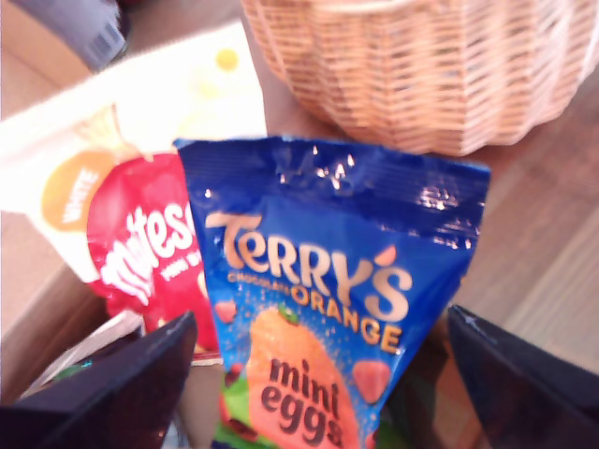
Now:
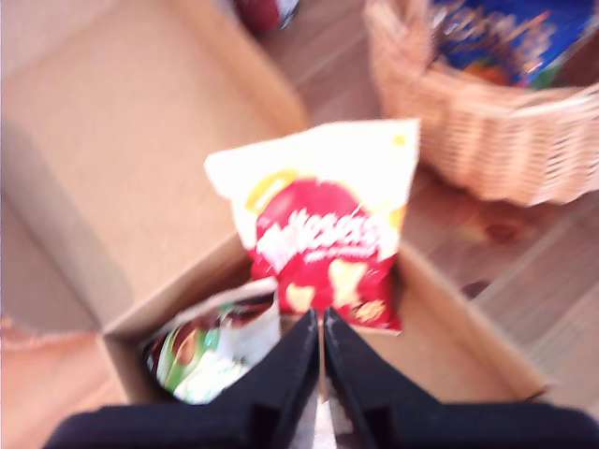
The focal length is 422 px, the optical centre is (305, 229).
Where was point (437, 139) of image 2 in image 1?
[317, 77]
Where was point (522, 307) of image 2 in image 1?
[469, 291]
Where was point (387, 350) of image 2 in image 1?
hidden
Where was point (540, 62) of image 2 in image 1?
out of view
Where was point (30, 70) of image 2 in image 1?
out of view
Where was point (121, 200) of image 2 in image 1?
out of view
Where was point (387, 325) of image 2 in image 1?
hidden
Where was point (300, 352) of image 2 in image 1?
on the gripper
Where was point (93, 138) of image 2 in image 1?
out of view
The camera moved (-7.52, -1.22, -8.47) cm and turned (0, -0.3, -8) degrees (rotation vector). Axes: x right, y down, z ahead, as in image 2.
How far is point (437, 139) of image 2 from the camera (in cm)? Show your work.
Same point in image 1: (317, 77)
Lens distortion: small
Corrected for the turn = (317, 77) rotated by (0, 0.3, 8) degrees = (340, 80)
Shift in x = 340 - 437 = -97 px
Pixels from centre = 340 - 305 = 35 px
Depth = (focal length * move right - pixels from centre * move ahead) / shift = (422 * (-7.52) - 35 * (-8.47)) / (-97) = (-3173.44 - (-296.45)) / (-97) = -2876.99 / (-97) = 29.7 cm
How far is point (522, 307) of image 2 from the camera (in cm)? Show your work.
Same point in image 1: (469, 291)
Lens distortion: small
Corrected for the turn = (469, 291) rotated by (0, 0.3, 8) degrees = (461, 314)
Shift in x = 461 - 522 = -61 px
Pixels from centre = 461 - 305 = 156 px
Depth = (focal length * move right - pixels from centre * move ahead) / shift = (422 * (-7.52) - 156 * (-8.47)) / (-61) = (-3173.44 - (-1321.32)) / (-61) = -1852.12 / (-61) = 30.4 cm
